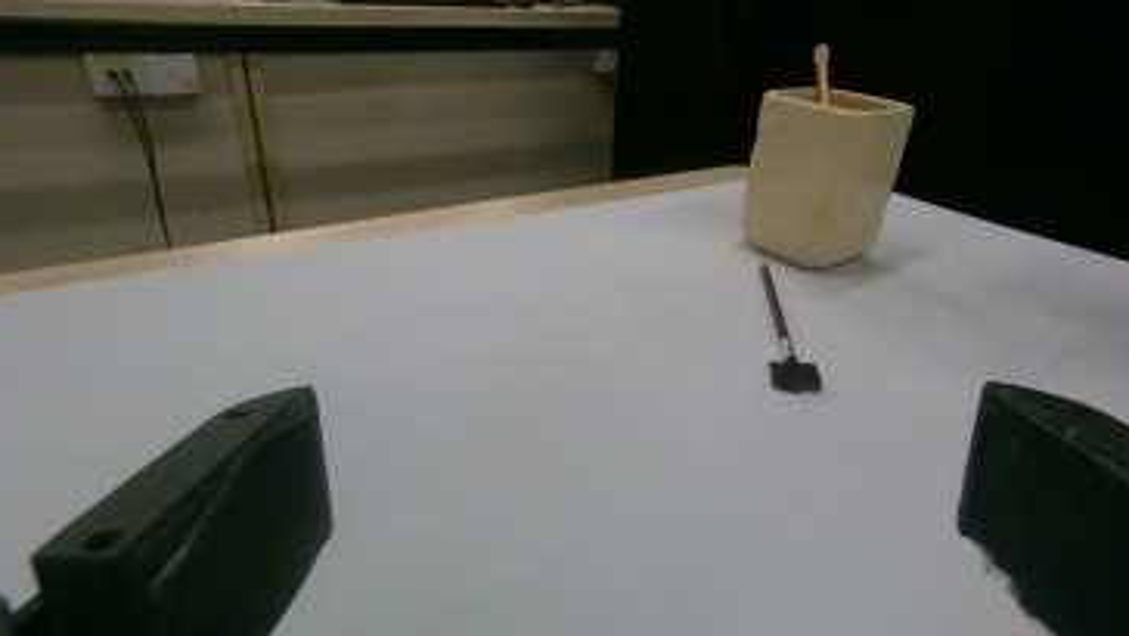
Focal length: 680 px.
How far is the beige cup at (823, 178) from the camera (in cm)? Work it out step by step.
Physical span ≈ 9.6 cm
Edges: (753, 164), (889, 192)
Apparent span = √((889 − 753)² + (192 − 164)²) = 139 px
Distance from the camera = focal length × physical span ÷ apparent span = 680 × 9.6 ÷ 139 = 47.0 cm
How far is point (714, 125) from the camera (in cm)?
154.9
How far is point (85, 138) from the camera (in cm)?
117.8
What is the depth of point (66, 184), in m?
1.189
